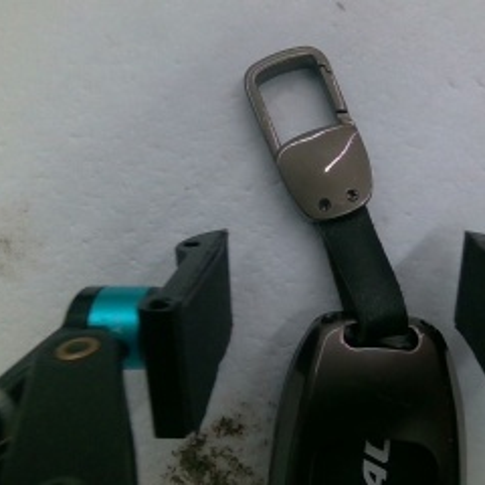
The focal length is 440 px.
Input: A vertical line starts at the photo's centre and slides sideways. To reach a side edge without ever crossing the dark glossy key fob, which way should it slide, right or left?
Options: right | left
Output: left
Input: If the robot grabbed at the view's centre and missed the dark glossy key fob, on which side of the dark glossy key fob did that attempt land, left or right?
Options: right | left
Output: left
